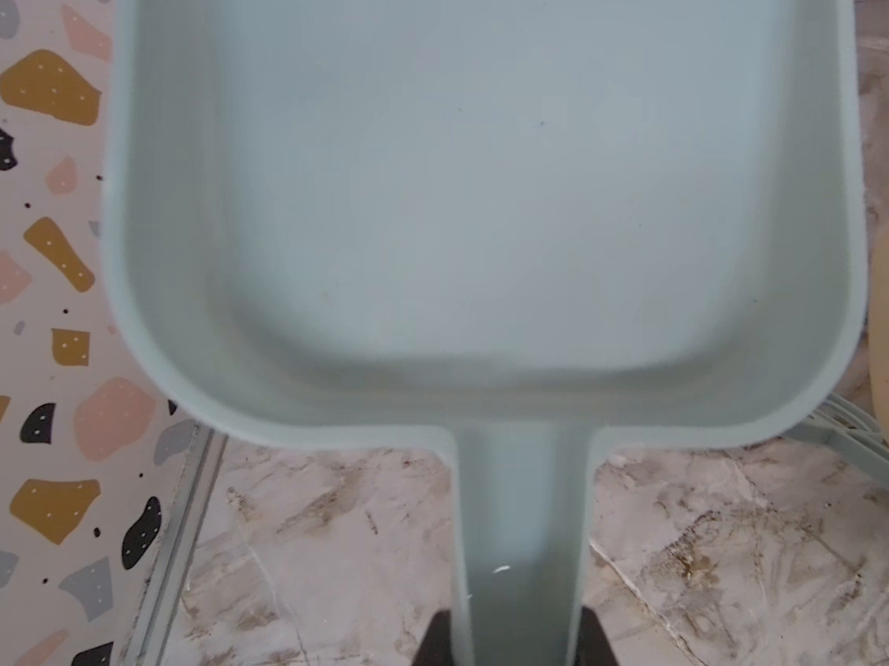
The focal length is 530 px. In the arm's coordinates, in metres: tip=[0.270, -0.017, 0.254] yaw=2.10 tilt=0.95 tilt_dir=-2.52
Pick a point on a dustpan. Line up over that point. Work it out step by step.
Dustpan: at (487, 191)
Going straight down, the gripper lands at: (502, 652)
Offset right in the image: about 0.000 m
Offset up in the image: about 0.078 m
Image right, in the arm's axes = (cos(yaw), sin(yaw)) = (cos(2.10), sin(2.10)) = (-0.505, 0.863)
Image up, in the arm's axes = (-sin(yaw), cos(yaw)) = (-0.863, -0.505)
Move = offset right * image right + offset up * image up = 0.000 * (-0.505, 0.863) + 0.078 * (-0.863, -0.505) = (-0.067, -0.039) m
Target = tip + move = (0.270, -0.017) + (-0.067, -0.039) = (0.203, -0.056) m
Distance to move = sqrt((-0.067)^2 + (-0.039)^2) = 0.078 m
Lined up to begin with (within 0.02 m)? 0.078 >= 0.02, so no
